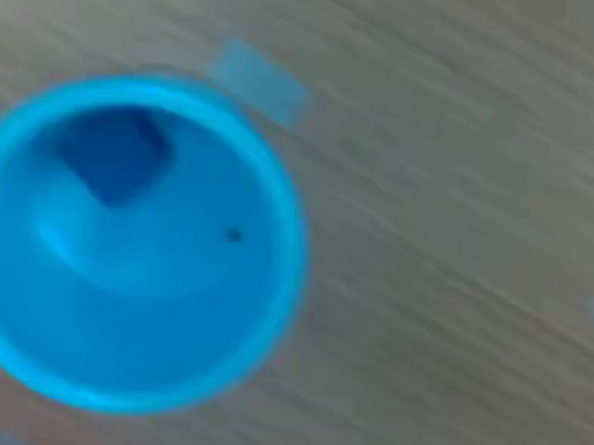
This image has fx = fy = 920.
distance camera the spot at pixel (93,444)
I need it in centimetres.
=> About 35.5cm from the camera.
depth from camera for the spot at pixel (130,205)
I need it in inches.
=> The spot at pixel (130,205) sits about 12.5in away.
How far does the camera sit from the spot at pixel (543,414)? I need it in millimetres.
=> 359mm or so.
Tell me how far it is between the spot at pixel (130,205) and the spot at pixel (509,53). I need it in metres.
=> I get 0.138m.
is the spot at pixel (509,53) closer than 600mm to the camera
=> Yep.
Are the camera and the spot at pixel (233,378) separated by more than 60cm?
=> Nope.
